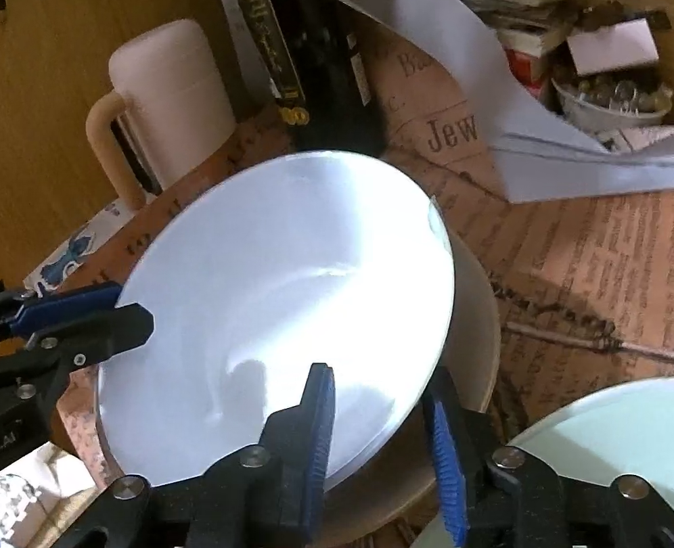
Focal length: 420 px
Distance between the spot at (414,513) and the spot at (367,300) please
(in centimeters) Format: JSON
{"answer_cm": 9.0}

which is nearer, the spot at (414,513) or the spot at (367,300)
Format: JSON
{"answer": "spot at (414,513)"}

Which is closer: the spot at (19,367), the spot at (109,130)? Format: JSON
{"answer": "spot at (19,367)"}

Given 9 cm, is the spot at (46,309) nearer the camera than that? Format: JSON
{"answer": false}

